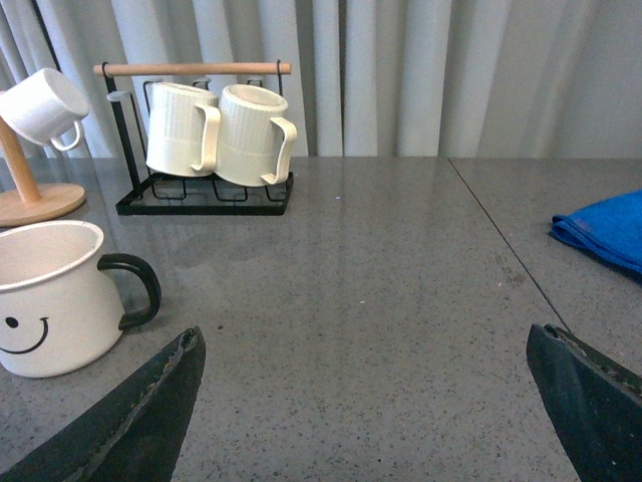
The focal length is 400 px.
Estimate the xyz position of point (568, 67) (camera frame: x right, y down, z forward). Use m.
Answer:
(0.428, -0.309, 0.686)

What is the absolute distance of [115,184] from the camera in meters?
0.642

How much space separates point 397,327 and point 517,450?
12.3cm

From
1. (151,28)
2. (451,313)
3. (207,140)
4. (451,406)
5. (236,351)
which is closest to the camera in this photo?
(451,406)

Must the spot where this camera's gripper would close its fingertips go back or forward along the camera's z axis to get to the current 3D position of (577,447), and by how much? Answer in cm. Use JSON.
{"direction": "back", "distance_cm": 1.7}

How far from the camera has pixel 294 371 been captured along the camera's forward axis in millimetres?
295

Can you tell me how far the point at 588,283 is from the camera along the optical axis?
386 millimetres

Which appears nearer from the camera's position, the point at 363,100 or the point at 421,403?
the point at 421,403

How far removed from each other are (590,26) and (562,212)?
367 mm

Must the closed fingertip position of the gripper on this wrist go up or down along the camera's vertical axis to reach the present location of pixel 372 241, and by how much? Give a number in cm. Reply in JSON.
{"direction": "up", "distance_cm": 2.8}

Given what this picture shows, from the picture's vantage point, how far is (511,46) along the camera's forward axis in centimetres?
67.2

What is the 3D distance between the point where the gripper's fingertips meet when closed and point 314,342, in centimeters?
22.8

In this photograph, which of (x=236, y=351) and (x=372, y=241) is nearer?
(x=236, y=351)

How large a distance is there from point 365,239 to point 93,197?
422mm

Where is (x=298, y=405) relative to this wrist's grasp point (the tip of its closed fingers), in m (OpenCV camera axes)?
(-0.024, 0.085, 0.170)

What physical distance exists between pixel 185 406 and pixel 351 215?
0.451 metres

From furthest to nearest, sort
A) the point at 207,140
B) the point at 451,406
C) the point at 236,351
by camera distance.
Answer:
the point at 207,140 > the point at 236,351 > the point at 451,406

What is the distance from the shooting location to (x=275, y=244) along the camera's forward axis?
46.3 centimetres

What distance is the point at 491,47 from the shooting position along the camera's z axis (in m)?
0.650

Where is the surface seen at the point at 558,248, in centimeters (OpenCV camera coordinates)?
(26.4, 0.3, 44.3)

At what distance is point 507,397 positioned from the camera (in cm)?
27.2

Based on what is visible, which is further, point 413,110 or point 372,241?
point 413,110

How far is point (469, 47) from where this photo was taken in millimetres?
656

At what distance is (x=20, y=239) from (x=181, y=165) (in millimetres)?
203

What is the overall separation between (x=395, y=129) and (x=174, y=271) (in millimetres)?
513

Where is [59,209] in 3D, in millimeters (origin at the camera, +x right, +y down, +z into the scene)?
(-354, -49, 535)

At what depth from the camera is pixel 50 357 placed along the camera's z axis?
278 millimetres
